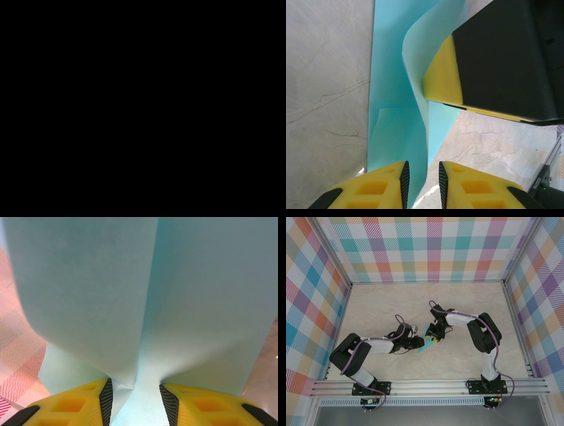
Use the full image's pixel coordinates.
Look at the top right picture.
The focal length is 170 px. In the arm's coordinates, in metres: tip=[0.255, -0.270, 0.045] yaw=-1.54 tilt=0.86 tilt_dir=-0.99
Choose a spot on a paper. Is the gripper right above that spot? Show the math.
Paper: pixel (395, 87)
Spot straight below the gripper: (395, 157)
Gap right in the image ≈ 0.000 m
Gap up in the image ≈ 0.046 m
Image right, in the arm's axes = (cos(yaw), sin(yaw)) = (cos(-1.54), sin(-1.54)) = (0.031, -1.000)
Image up, in the arm's axes = (-sin(yaw), cos(yaw)) = (1.000, 0.031)
Move = gap right × image right + gap up × image up = 0.000 × (0.031, -1.000) + 0.046 × (1.000, 0.031) = (0.046, 0.001) m
Goal = tip + move = (0.255, -0.270) + (0.046, 0.001) = (0.301, -0.269) m
Length of the move = √(0.046² + 0.001²) = 0.046 m
Lined up (within 0.02 m)? 0.046 ≥ 0.02, so no
